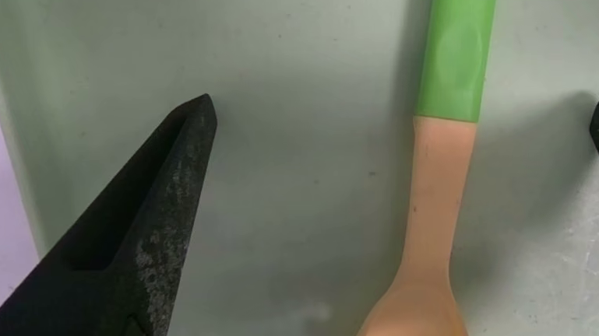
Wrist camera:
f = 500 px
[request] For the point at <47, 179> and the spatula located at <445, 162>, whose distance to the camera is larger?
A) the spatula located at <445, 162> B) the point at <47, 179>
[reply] B
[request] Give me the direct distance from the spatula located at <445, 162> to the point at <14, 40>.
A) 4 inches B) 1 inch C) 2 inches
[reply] A
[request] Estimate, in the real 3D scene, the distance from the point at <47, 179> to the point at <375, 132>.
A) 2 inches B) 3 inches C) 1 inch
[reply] B
